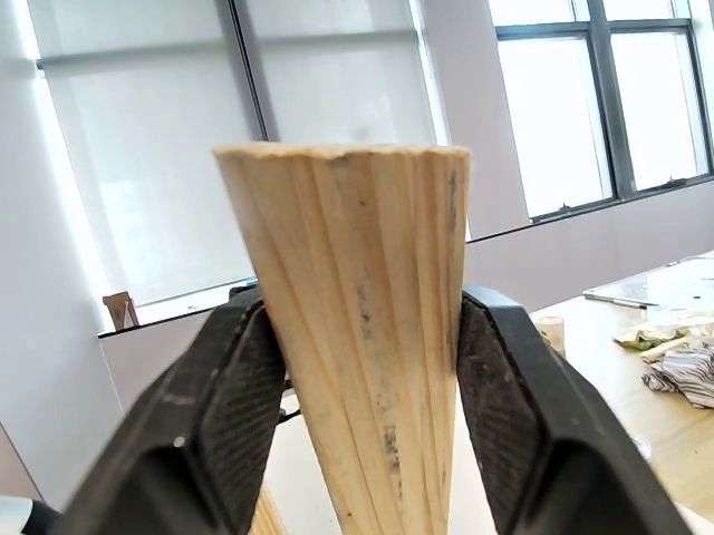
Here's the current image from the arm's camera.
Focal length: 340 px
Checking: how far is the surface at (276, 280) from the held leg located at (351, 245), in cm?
About 1.7 cm
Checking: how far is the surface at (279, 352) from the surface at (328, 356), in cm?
About 1.4 cm
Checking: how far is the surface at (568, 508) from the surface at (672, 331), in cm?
About 101.1 cm
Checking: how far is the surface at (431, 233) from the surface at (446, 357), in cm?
About 3.0 cm
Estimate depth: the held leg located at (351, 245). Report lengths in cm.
About 6.5 cm
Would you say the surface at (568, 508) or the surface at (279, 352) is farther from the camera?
The surface at (279, 352)
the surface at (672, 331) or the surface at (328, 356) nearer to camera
The surface at (328, 356)
